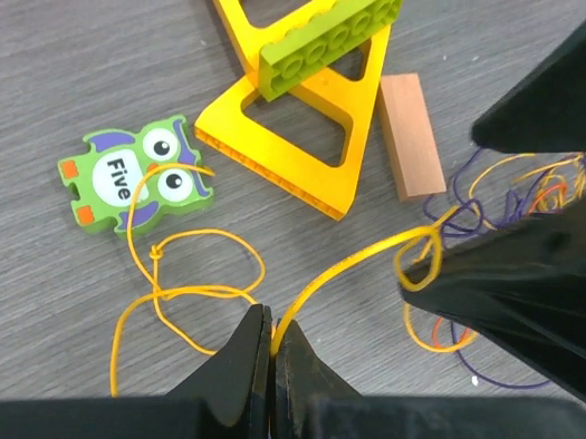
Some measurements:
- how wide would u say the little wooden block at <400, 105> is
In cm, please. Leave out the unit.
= 3
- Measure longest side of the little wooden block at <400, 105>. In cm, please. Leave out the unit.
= 8
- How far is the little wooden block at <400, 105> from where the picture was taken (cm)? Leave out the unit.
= 28
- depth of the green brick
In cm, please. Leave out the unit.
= 25
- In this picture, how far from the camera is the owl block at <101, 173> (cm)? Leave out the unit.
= 24
